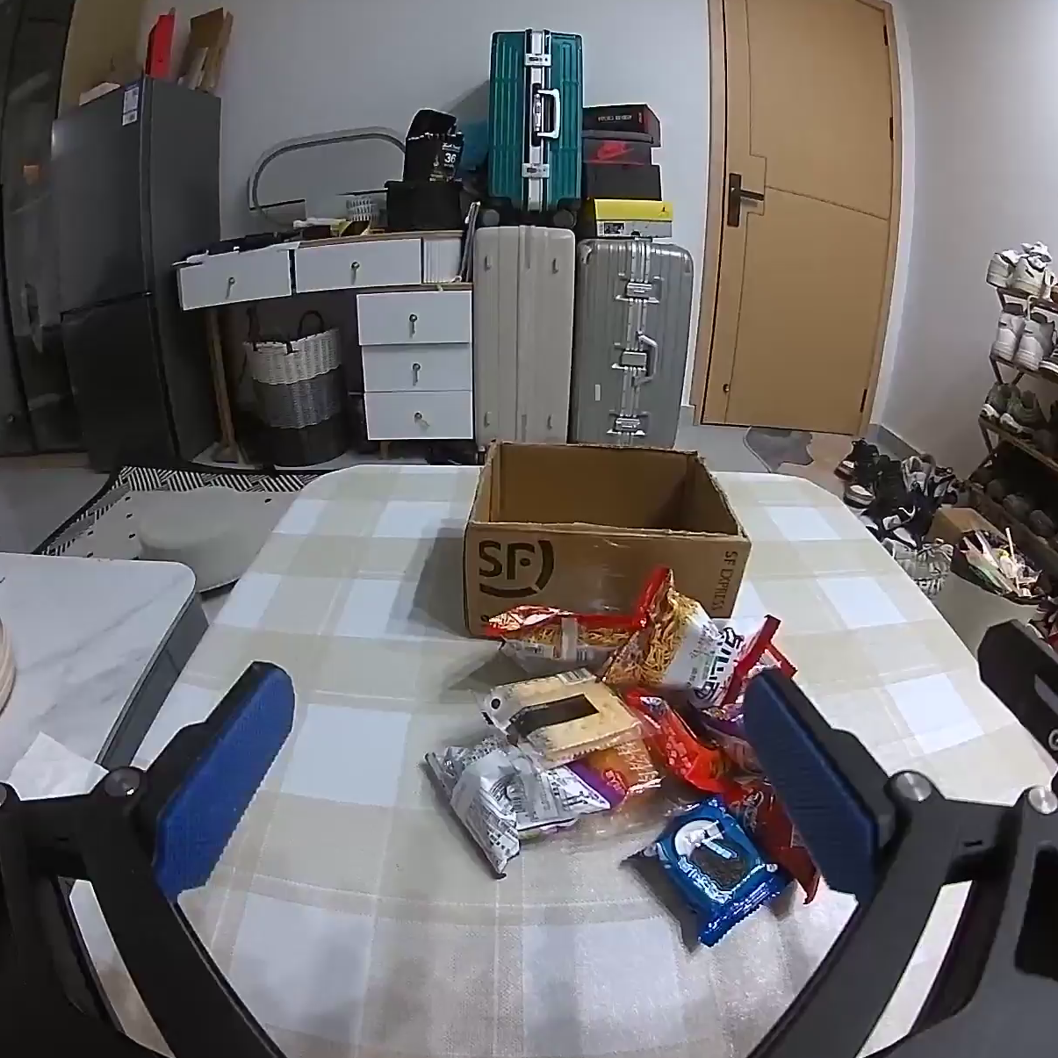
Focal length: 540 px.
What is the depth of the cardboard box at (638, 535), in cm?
41.9
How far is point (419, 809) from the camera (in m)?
0.301
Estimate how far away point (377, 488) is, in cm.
67.6
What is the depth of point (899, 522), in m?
1.599
